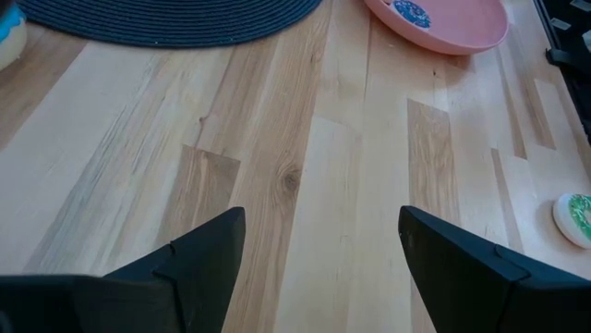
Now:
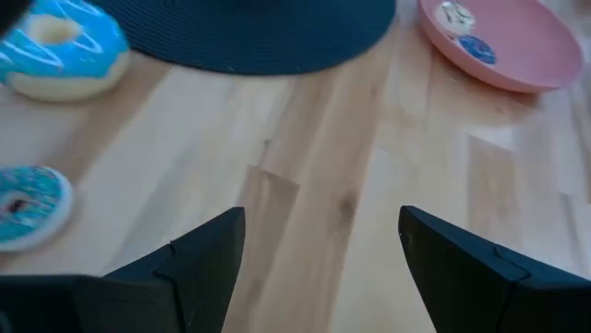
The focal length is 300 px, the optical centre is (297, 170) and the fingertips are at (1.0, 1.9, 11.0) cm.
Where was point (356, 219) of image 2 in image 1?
[299, 192]
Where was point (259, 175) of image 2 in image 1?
[195, 154]
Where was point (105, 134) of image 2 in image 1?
[10, 121]
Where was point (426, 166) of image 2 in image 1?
[368, 133]
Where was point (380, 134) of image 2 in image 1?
[321, 103]
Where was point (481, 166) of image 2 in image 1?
[420, 128]
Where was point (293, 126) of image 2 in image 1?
[229, 100]
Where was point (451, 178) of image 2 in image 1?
[392, 144]
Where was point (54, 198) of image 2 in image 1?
out of view
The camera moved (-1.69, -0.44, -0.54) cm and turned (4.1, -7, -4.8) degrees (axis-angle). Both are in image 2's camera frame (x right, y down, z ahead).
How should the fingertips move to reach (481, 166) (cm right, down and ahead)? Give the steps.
Same point in image 1: (420, 128)
Lens distortion: small, but the shift is too small to rely on once the turn is undone
Depth by eye ≈ 26.6 cm
Right of the camera ≈ 16.5 cm
Down from the camera ≈ -0.4 cm
Offset = (right, down, depth) − fingertips = (16.5, -0.4, 26.6) − (1.0, 1.9, 11.0) = (15.5, -2.3, 15.6) cm
Is that point where the fingertips would close? no
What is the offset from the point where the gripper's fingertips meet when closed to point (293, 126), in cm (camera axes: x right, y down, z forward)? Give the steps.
Same point in image 1: (229, 100)
Lens distortion: small
Without the rotation = (229, 100) rotated by (-4.1, 7, 4.8) degrees = (272, 120)
Shift in x = 272 − 293 = -21 px
Pixels from centre = 272 − 297 = -25 px
Depth = (focal length × move right − pixels from centre × move ahead) / shift = (300 × (-1.69) − (-25) × (-0.54)) / (-21) = (-507 − 13.5) / (-21) = -520.5 / (-21) = 24.8 cm
Right of the camera = (x − centre x) × depth / focal length = (293 − 297) × 24.8 / 300 = -0.3 cm
Down from the camera = (y − centre y) × depth / focal length = (126 − 170) × 24.8 / 300 = -3.6 cm
Offset = (right, down, depth) − fingertips = (-0.3, -3.6, 24.8) − (1.0, 1.9, 11.0) = (-1.3, -5.5, 13.8) cm
Is that point where the fingertips would close? no
